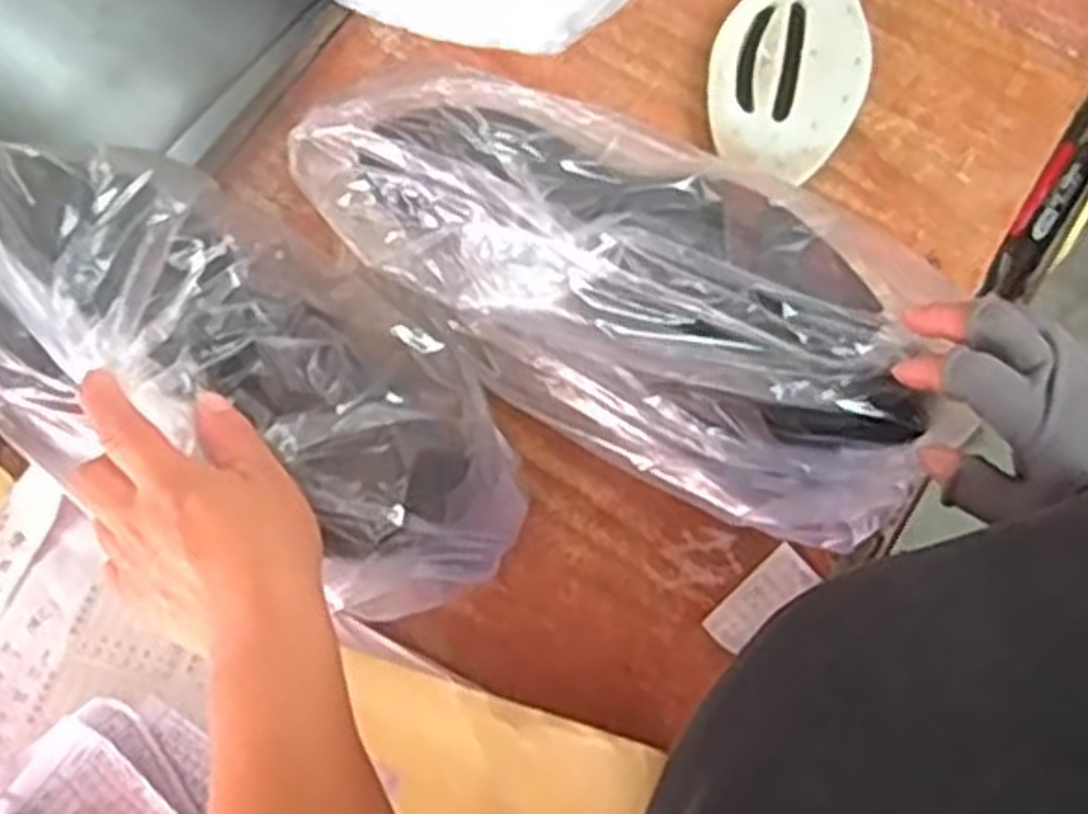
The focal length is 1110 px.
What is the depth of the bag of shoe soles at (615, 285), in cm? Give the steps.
Opposite edges: (292, 130), (920, 461)
Actual size ≈ 34.9 cm
Size in pixels = √((920 - 292)² + (461 - 130)²) = 710 px
Depth = focal length · actual size / size in pixels = 1110 · 34.9 / 710 = 54.6 cm
